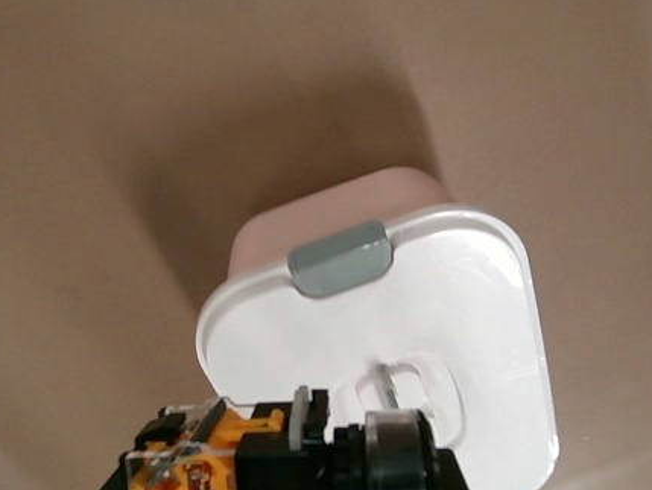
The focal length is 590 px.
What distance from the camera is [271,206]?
519 mm

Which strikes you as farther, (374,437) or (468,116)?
(468,116)

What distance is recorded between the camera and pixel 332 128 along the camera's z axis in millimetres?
491

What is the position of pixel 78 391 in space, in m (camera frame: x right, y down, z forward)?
(-0.252, 0.150, 0.594)

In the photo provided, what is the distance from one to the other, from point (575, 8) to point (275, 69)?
0.791 feet

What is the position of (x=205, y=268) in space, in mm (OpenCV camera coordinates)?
(-110, 22, 542)

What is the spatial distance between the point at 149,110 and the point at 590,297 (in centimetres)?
47.4

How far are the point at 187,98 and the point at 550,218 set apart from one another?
350 mm

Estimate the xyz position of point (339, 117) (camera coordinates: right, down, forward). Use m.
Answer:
(0.011, -0.104, 0.488)

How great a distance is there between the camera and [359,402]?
44.5 cm

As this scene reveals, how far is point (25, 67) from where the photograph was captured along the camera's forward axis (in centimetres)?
43.7

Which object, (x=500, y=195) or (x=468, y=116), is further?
(x=500, y=195)

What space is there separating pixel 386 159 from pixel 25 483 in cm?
53.6

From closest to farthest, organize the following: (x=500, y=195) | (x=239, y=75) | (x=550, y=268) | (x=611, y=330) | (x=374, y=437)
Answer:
(x=374, y=437)
(x=239, y=75)
(x=500, y=195)
(x=550, y=268)
(x=611, y=330)

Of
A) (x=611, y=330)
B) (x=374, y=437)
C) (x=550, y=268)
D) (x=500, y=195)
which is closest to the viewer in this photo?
(x=374, y=437)

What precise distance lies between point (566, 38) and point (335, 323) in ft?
0.985

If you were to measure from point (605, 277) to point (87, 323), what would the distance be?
0.522 m

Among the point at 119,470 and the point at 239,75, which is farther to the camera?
the point at 239,75

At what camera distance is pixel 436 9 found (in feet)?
1.494

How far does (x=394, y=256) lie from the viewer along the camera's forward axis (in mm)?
378

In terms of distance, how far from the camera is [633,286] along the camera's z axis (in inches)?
24.40

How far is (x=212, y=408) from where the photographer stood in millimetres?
139

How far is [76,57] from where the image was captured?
1.437 ft
